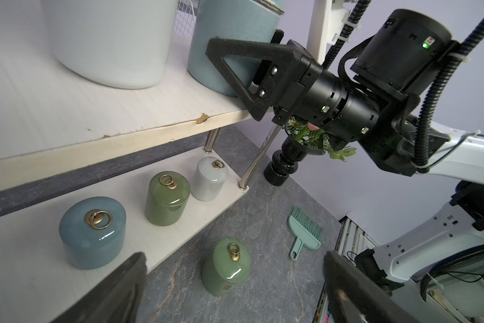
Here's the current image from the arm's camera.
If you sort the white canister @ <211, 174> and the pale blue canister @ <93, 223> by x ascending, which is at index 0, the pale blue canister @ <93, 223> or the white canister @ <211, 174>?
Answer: The pale blue canister
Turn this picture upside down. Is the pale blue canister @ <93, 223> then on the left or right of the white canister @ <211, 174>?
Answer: Right
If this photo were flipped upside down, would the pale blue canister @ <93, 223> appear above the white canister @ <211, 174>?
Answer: Yes
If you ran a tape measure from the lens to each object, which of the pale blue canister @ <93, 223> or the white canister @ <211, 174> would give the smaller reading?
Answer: The pale blue canister
